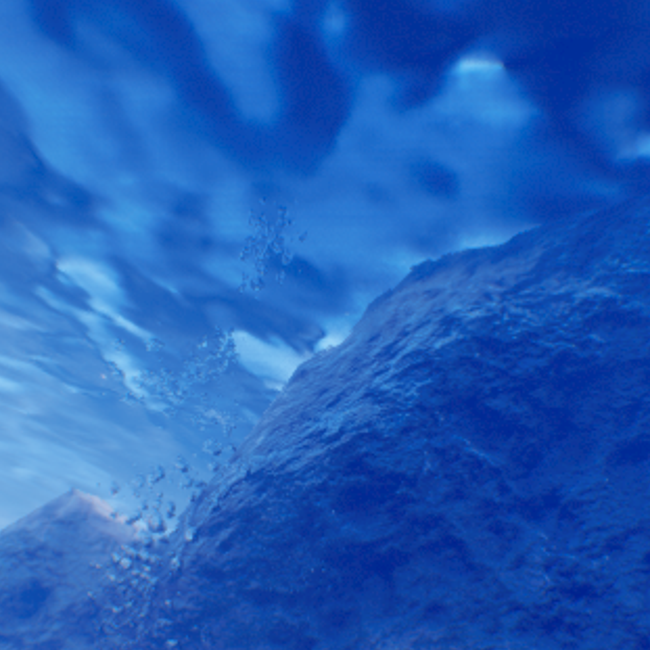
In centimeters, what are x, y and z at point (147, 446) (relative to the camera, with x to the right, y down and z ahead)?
(-499, 347, 1826)

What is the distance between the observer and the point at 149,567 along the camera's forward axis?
883 cm

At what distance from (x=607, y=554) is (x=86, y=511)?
277 inches

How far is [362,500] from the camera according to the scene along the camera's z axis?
8043mm

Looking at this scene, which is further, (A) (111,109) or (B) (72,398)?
(B) (72,398)

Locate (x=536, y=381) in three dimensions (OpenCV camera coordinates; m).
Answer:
(2.61, 0.76, 8.39)

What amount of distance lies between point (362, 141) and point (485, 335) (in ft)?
10.2

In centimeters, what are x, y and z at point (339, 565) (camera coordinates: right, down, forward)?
(18, 298, 790)

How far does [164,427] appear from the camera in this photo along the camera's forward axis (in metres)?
17.2

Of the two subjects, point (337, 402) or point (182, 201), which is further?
point (182, 201)

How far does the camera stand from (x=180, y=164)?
33.6 feet

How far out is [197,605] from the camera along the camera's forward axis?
785 cm

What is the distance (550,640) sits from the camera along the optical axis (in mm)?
6970

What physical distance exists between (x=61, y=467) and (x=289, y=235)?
13.8 metres

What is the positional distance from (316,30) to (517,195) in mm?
3469

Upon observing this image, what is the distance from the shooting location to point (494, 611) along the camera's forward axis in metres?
7.20

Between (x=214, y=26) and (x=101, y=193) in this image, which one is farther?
(x=101, y=193)

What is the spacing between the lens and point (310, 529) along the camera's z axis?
803 centimetres

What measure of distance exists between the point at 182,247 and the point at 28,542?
5.39 metres

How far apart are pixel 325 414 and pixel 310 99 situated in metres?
4.06

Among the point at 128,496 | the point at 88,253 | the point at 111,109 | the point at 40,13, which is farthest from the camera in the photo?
the point at 128,496

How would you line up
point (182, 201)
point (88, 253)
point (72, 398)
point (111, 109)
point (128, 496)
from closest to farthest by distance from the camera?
point (111, 109), point (182, 201), point (88, 253), point (72, 398), point (128, 496)

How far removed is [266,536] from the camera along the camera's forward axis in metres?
8.04
